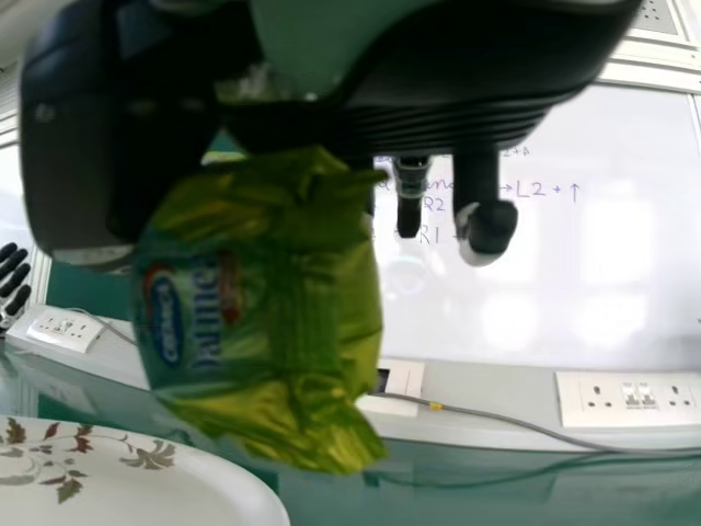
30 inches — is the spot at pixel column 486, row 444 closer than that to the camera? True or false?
true
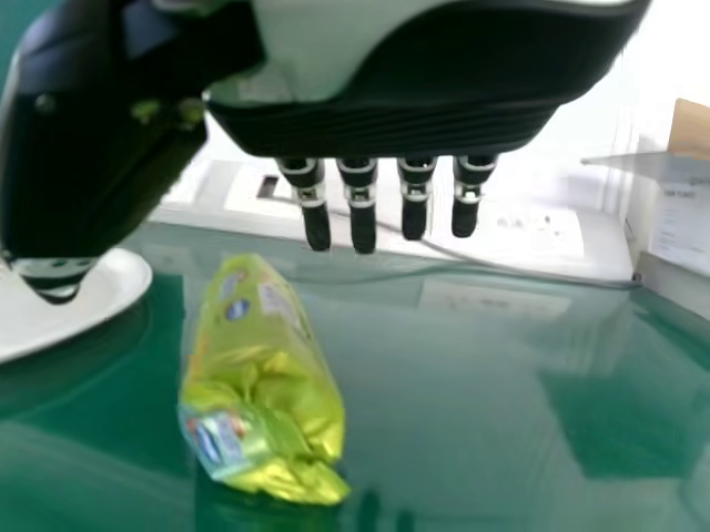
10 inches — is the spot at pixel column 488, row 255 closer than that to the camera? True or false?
false
